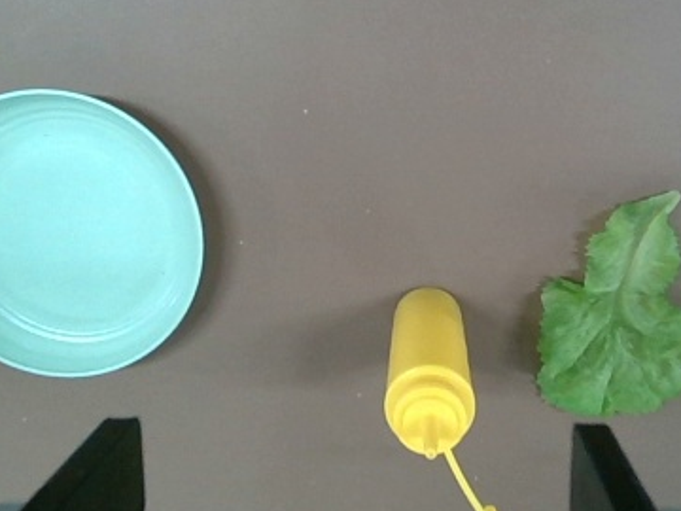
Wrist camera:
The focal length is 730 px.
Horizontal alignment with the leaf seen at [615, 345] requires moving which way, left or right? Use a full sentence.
To bring the tool in line with the leaf seen at [615, 345], nudge it right.
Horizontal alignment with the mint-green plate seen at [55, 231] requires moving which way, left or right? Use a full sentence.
To bring the tool in line with the mint-green plate seen at [55, 231], nudge it left.
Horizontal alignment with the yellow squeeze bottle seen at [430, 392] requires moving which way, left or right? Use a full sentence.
To bring the tool in line with the yellow squeeze bottle seen at [430, 392], nudge it right.
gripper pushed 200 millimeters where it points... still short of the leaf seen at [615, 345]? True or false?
True
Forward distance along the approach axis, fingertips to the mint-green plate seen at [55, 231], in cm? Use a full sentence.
Moving straight along its axis, the tool tip reaches the level of the mint-green plate seen at [55, 231] after 34.3 centimeters.
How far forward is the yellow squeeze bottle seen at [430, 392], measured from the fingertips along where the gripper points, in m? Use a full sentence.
Along where the gripper points, the separation between its tips and the yellow squeeze bottle seen at [430, 392] is 0.200 meters.
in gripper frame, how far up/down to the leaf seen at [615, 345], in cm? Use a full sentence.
In gripper coordinates, the vertical correction needed to align with the leaf seen at [615, 345] is 9.9 centimeters down.
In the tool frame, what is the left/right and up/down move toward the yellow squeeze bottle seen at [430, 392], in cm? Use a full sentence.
The in-plane displacement from the gripper axis to the yellow squeeze bottle seen at [430, 392] amounts to 2.2 centimeters to the right and 7.5 centimeters down.
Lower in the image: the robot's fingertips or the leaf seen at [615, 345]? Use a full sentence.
In the image, the robot's fingertips appear lower than the leaf seen at [615, 345].
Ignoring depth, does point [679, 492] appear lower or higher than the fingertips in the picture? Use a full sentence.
Point [679, 492] is lower in the picture.
